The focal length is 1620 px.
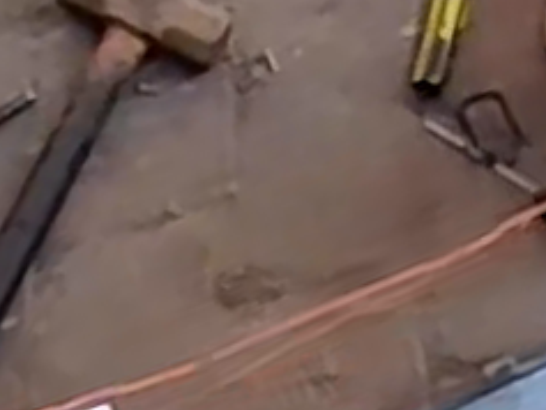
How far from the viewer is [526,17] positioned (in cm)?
101.2

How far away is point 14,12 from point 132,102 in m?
0.097

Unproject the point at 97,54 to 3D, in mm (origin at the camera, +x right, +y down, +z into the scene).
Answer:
(-104, -89, 952)

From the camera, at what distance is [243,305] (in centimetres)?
95.0

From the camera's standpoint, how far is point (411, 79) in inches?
39.02

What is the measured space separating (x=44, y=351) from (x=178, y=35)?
0.659 ft

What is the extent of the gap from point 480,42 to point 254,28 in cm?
14.0

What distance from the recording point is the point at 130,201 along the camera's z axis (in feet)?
3.136

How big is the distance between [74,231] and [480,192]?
243mm

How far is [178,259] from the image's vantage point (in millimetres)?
954

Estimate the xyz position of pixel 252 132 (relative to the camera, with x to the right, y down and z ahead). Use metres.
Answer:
(-0.013, -0.044, 0.977)

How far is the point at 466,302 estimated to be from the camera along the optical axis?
0.970 meters

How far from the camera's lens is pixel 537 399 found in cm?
92.7

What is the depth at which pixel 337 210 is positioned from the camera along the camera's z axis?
971 mm

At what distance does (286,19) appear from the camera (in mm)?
999

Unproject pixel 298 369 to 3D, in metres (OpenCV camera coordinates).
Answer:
(0.015, 0.095, 0.941)

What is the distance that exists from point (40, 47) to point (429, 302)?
0.920ft

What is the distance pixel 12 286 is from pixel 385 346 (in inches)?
8.63
